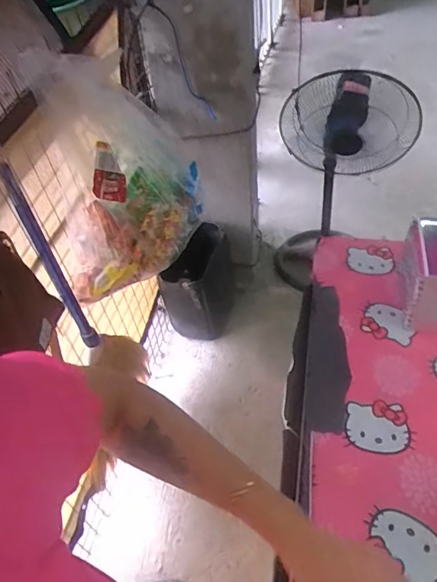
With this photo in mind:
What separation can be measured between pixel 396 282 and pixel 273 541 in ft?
1.67

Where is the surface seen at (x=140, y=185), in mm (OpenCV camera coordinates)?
(-170, -230, 1011)

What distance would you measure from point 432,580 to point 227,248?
1488 millimetres

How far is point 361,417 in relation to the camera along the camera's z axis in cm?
62.0

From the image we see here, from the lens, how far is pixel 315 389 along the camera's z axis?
0.66m

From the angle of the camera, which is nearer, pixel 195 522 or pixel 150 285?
pixel 195 522

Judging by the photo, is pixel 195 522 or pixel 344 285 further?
pixel 195 522

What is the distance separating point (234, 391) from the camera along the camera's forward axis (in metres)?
1.73

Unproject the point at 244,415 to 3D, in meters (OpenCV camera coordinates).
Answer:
(0.093, 0.449, 1.673)

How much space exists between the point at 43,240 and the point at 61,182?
0.525 feet

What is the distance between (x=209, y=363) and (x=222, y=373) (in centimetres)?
9.3

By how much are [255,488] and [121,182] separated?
0.73m

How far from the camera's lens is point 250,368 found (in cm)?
181.1

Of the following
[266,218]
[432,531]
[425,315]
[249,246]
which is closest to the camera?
[432,531]

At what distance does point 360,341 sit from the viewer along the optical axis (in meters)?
0.71

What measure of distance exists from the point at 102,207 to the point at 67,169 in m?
0.15

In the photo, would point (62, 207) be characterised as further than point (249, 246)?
No

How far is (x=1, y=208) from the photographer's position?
34.44 inches

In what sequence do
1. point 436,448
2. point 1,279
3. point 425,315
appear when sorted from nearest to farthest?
1. point 436,448
2. point 425,315
3. point 1,279

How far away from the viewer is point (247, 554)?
1355 mm

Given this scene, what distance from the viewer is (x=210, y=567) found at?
4.420ft

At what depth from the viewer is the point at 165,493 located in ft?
4.91

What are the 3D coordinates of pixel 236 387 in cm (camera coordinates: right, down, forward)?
(6.7, 36.3, 173.8)
